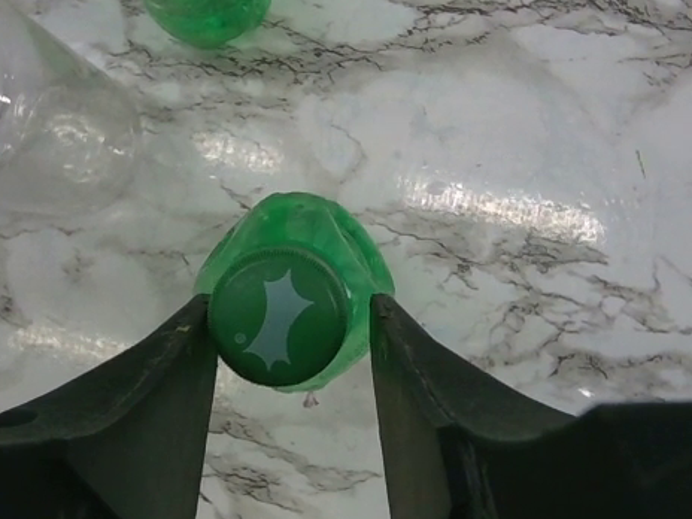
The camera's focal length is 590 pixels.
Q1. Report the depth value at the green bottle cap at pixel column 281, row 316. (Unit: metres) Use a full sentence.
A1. The camera sees the green bottle cap at pixel column 281, row 316 at a depth of 0.119 meters.

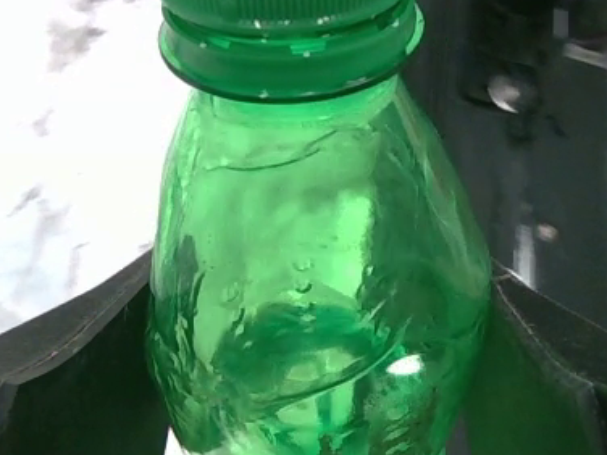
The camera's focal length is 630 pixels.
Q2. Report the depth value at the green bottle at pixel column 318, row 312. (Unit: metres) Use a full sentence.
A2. The camera sees the green bottle at pixel column 318, row 312 at a depth of 0.082 meters.

